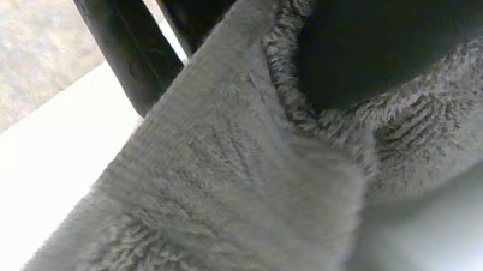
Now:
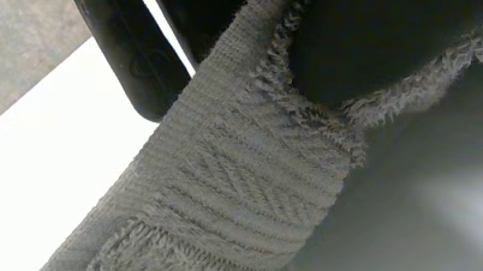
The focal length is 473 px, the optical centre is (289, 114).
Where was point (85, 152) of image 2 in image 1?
[84, 182]
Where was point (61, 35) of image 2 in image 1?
[75, 62]
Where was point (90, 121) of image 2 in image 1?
[92, 152]
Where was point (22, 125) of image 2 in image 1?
[29, 143]
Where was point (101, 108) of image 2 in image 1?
[102, 141]
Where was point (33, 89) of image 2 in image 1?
[43, 108]
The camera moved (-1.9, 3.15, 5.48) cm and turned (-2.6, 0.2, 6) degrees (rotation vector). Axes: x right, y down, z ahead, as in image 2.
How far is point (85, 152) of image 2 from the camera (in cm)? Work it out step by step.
Match in image 1: (84, 182)
Lens distortion: small
Corrected for the turn = (84, 182) rotated by (2.6, -0.2, -6) degrees = (90, 181)
Disparity in y = 181 − 152 = 29 px
Pixels from centre = 181 − 114 = 67 px
Depth = (focal length × move down − pixels from centre × move ahead) ÷ disparity = (473 × 3.15 − 67 × 5.48) ÷ 29 = (1489.95 − 367.16) ÷ 29 = 1122.79 ÷ 29 = 38.7 cm
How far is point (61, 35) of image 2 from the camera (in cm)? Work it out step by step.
Match in image 1: (75, 62)
Lens distortion: small
Corrected for the turn = (75, 62) rotated by (2.6, -0.2, -6) degrees = (67, 63)
Disparity in y = 63 − 35 = 28 px
Pixels from centre = 63 − 114 = -51 px
Depth = (focal length × move down − pixels from centre × move ahead) ÷ disparity = (473 × 3.15 − (-51) × 5.48) ÷ 28 = (1489.95 − (-279.48)) ÷ 28 = 1769.43 ÷ 28 = 63.2 cm
